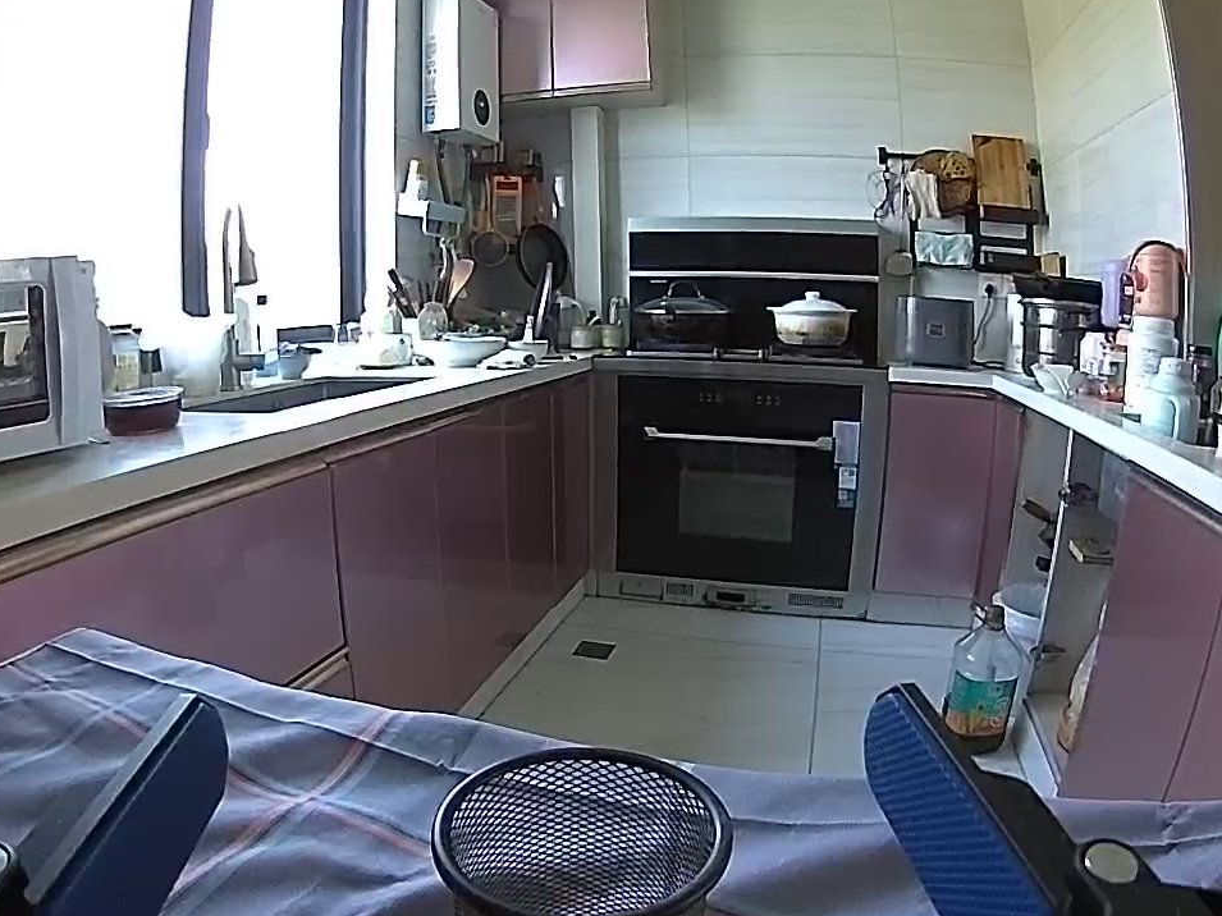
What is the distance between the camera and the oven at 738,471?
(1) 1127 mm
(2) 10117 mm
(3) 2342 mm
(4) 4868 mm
3

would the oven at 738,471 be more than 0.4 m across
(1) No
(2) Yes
2

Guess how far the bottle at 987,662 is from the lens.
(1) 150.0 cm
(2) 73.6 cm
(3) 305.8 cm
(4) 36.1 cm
1

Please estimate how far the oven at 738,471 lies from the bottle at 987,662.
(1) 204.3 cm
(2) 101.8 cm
2

